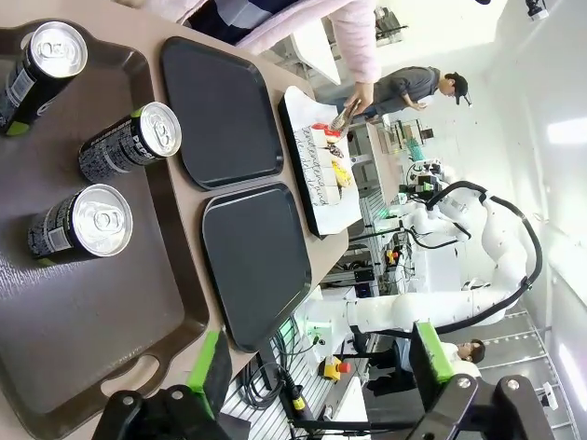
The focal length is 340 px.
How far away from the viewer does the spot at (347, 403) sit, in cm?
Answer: About 115 cm
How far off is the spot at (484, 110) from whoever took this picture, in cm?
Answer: About 393 cm
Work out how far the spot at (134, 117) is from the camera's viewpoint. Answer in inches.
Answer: About 10 in
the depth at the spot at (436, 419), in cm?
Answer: About 7 cm
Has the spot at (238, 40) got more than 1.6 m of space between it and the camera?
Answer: No
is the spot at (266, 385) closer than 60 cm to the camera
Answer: No
